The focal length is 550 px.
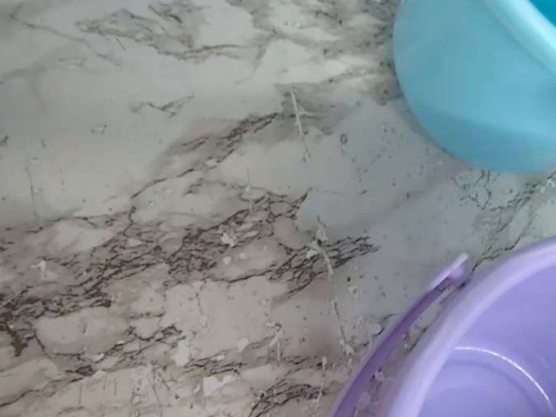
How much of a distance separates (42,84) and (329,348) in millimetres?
217

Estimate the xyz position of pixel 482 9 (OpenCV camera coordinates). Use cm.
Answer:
(9.0, -8.5, 23.4)

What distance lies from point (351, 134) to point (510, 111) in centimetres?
12.8

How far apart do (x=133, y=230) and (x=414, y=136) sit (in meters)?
0.181

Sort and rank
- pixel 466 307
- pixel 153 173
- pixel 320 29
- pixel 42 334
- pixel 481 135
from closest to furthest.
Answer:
pixel 466 307, pixel 481 135, pixel 42 334, pixel 153 173, pixel 320 29

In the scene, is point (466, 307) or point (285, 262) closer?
point (466, 307)

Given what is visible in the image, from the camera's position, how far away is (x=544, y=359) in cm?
31.1

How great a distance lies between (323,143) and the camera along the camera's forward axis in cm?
37.9

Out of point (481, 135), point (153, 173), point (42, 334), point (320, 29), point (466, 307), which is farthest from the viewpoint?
point (320, 29)

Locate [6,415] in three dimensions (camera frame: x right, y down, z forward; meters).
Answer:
(-0.121, 0.094, 0.333)

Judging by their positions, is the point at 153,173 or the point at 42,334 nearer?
the point at 42,334

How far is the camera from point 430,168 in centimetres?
38.0

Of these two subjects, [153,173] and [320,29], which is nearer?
[153,173]

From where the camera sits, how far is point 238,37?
39.4 cm

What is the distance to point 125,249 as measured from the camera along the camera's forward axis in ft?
1.166

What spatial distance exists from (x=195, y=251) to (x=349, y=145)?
0.370ft

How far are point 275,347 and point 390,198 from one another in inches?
4.46

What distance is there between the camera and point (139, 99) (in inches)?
14.89

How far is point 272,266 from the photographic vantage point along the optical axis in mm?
357

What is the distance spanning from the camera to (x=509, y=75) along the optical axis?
250 millimetres

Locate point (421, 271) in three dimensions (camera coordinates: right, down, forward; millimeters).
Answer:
(95, 40, 361)

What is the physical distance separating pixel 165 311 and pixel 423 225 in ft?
0.525

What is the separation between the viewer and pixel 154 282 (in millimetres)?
352
